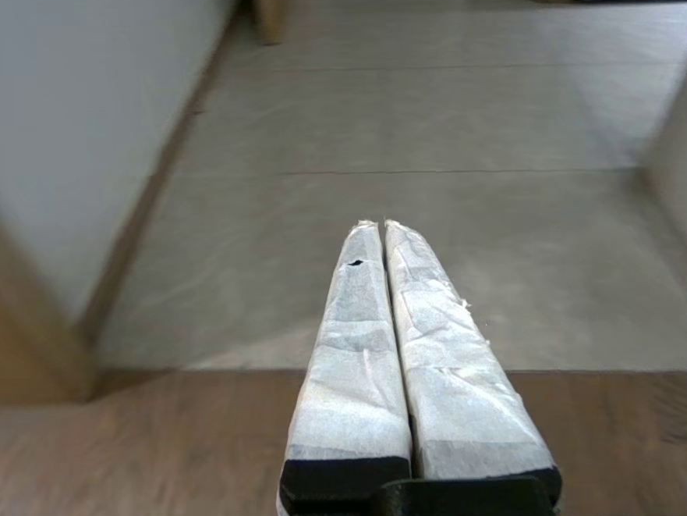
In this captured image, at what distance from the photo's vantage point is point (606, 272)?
109.5cm

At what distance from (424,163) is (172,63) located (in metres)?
0.78

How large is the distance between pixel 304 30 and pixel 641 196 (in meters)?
1.42

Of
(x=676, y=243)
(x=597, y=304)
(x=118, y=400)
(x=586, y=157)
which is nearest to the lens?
(x=118, y=400)

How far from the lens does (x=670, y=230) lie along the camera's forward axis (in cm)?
117.6

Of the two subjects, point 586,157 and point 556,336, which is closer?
point 556,336

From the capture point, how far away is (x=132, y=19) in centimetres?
120.0

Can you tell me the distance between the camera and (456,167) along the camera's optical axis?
1.38m

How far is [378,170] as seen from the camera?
1378 mm

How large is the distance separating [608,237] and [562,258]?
0.447ft

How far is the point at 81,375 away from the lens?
0.88 meters

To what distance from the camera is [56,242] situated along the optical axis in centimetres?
89.9

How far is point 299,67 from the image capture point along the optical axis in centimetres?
183.7

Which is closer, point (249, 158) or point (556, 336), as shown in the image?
point (556, 336)

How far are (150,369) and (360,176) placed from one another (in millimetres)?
720

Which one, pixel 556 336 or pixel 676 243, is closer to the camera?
pixel 556 336

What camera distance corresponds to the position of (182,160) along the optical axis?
57.08 inches

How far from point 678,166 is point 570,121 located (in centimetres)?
40.0

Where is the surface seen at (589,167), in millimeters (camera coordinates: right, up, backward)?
(653, 239, -1358)

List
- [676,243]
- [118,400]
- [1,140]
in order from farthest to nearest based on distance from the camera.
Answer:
[676,243] > [118,400] > [1,140]

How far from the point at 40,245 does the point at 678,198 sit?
1336 mm

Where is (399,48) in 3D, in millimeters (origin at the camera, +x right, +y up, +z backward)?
(207, 778, -1906)

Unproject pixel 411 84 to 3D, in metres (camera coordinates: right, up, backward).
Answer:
(0.225, 0.577, -1.708)
